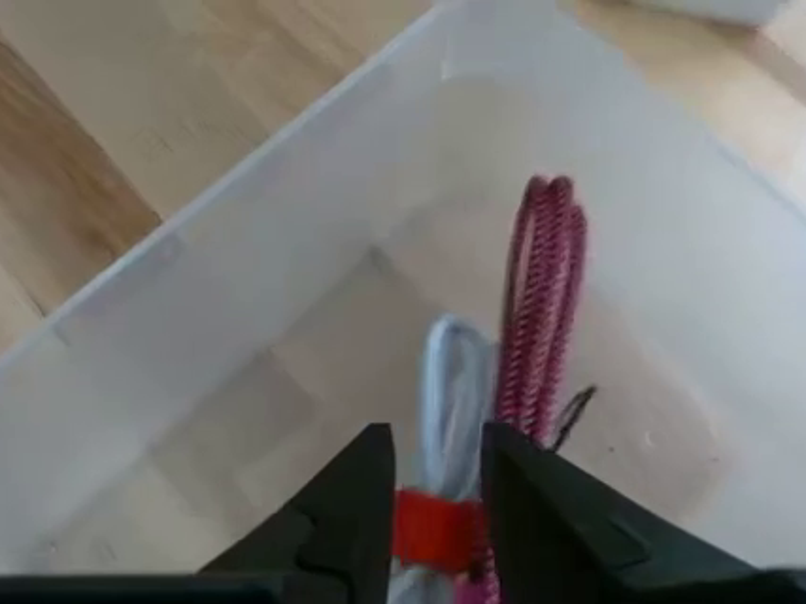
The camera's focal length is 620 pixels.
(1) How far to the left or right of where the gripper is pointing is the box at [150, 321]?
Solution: left 3.1 in
